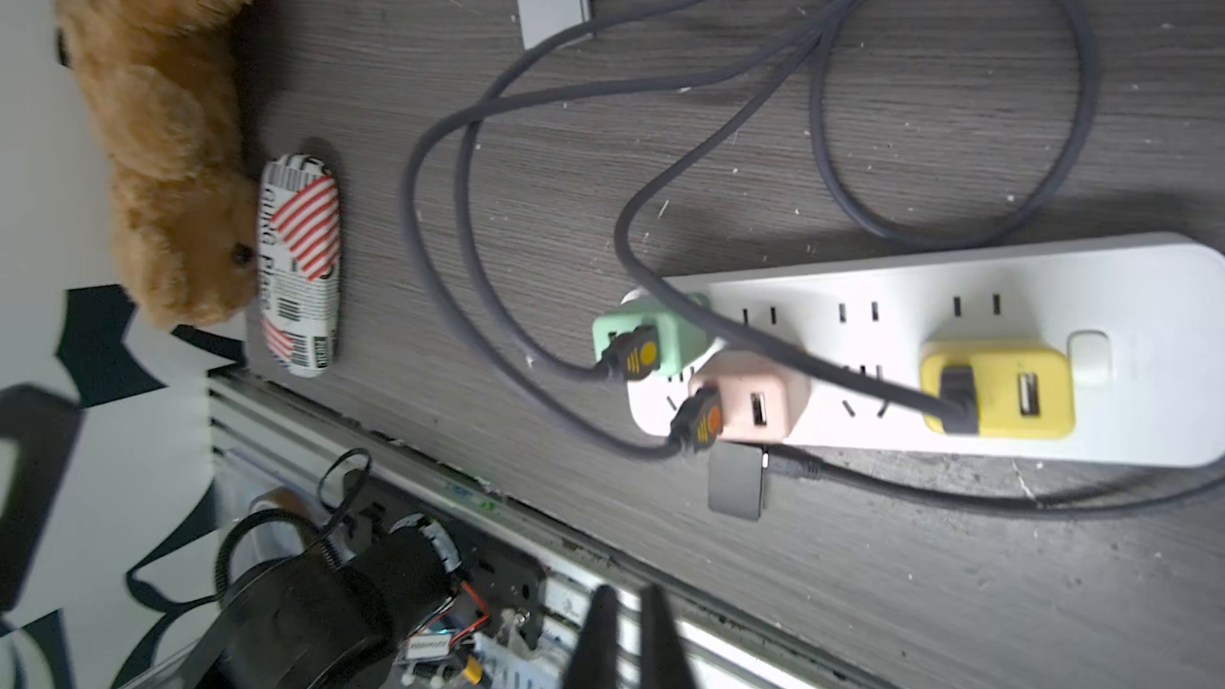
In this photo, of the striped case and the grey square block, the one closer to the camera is the grey square block.
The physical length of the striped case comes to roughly 16.2 centimeters.
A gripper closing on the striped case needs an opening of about 6.4 centimeters.
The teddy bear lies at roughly 34.5 centimeters from the camera.
